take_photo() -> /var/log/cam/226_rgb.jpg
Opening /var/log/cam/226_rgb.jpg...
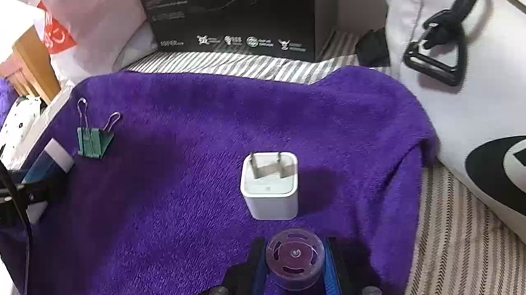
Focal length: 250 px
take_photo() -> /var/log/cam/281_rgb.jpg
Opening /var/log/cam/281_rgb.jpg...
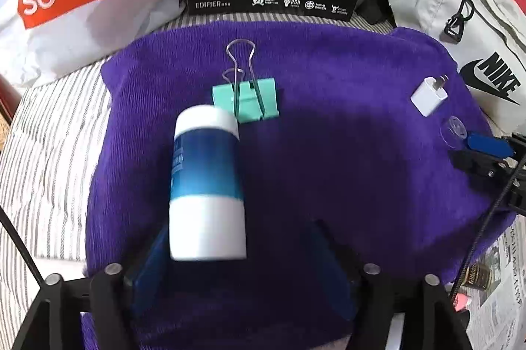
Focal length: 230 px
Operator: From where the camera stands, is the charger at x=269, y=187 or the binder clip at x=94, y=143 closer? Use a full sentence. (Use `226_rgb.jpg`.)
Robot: Of the charger at x=269, y=187 and the binder clip at x=94, y=143, the shallower in depth is the charger.
